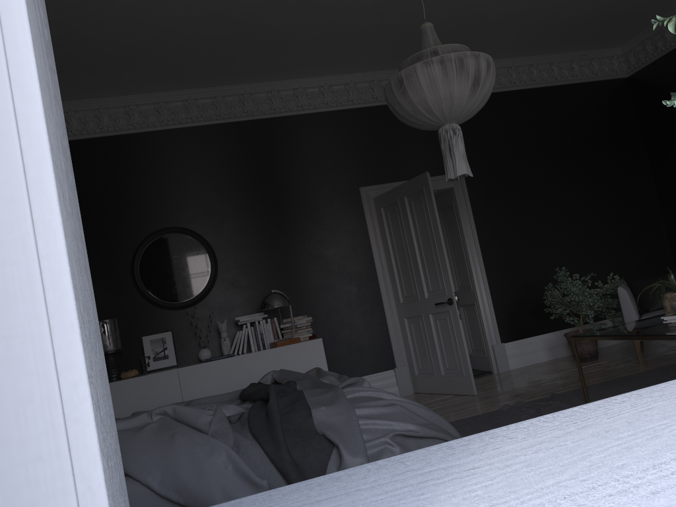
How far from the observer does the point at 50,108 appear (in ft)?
1.64

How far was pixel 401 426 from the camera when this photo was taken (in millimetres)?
2775

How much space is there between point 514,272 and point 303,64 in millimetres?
3619

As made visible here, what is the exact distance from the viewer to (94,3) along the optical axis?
4.68m

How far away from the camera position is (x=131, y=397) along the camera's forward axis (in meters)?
5.59

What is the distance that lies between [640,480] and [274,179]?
6509 mm

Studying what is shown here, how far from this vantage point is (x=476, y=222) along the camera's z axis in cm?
738

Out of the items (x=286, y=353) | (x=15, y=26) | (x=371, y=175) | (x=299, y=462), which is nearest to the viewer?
(x=15, y=26)

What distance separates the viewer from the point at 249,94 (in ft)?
22.5

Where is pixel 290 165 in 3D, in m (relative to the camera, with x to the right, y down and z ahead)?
(-0.57, -1.18, 6.92)

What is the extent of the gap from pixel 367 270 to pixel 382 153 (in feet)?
4.81

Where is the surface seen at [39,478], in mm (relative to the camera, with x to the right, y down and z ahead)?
(-219, 157, 430)

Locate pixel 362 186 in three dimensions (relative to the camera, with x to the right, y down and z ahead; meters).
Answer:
(0.29, -0.95, 7.09)

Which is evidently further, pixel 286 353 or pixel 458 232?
pixel 458 232

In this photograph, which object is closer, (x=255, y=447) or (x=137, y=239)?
(x=255, y=447)

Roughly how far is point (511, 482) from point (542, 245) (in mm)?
7395

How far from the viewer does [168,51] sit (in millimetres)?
5668

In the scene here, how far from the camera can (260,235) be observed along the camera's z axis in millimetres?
6729

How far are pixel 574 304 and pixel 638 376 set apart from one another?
1.73 metres

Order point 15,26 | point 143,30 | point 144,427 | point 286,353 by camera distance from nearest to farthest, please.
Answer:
point 15,26 < point 144,427 < point 143,30 < point 286,353

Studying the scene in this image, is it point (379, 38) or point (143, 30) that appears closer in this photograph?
point (143, 30)

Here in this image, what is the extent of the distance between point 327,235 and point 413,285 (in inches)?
46.2

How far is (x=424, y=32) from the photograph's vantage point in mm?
4127
